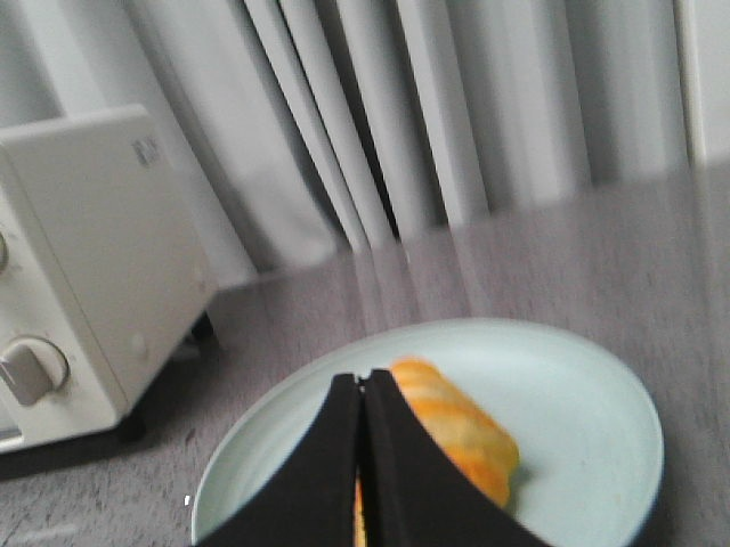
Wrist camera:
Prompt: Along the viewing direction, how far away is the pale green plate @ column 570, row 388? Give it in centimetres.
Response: 28.1 cm

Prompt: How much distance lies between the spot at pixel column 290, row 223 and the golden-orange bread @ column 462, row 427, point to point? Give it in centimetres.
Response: 47.5 cm

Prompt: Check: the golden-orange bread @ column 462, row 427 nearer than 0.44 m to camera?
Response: yes

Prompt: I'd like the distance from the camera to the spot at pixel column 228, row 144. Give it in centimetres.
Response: 63.6 cm

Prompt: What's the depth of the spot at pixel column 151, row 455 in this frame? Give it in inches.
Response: 13.8 in

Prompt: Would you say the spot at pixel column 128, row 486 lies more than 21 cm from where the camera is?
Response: yes

